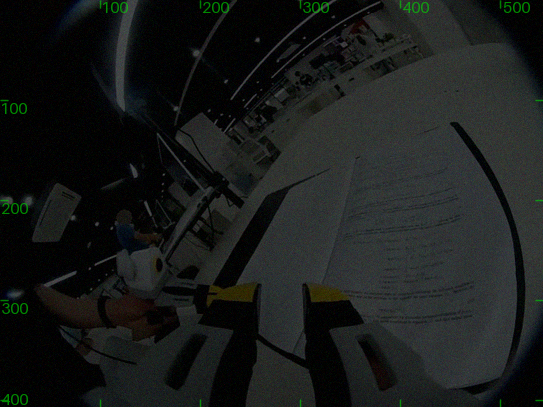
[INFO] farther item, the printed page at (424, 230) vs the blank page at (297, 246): The blank page.
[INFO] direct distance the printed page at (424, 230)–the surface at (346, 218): 10.2 cm.
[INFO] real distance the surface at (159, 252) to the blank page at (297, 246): 21.7 cm.
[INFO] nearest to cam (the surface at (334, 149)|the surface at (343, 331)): The surface at (343, 331).
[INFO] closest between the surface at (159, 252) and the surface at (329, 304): The surface at (329, 304).
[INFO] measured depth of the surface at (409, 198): 15.2 cm.
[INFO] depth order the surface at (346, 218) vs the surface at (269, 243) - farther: The surface at (269, 243).
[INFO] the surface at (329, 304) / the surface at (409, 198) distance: 14.2 cm.
